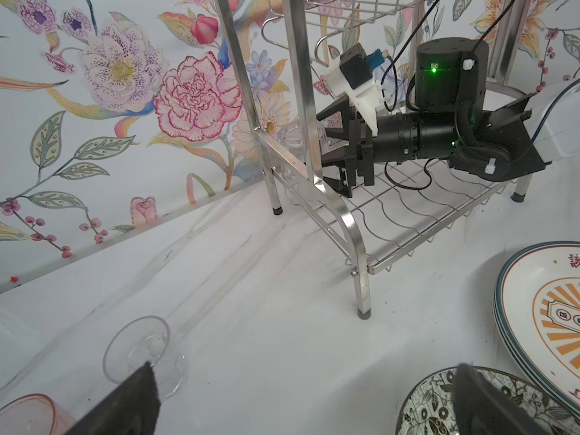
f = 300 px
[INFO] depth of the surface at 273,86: 22.8 inches
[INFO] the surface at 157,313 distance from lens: 16.6 inches
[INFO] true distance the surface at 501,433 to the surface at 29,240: 26.0 inches
